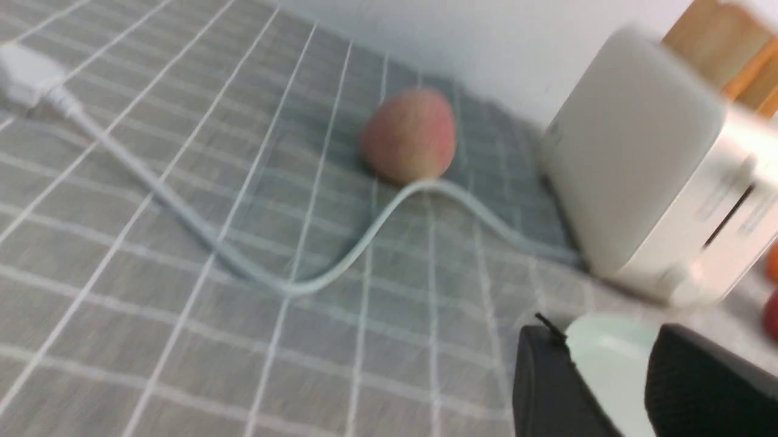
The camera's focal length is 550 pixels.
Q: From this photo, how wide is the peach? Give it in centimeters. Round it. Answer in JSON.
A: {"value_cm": 8}
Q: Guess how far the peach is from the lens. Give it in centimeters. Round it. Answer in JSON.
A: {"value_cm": 43}
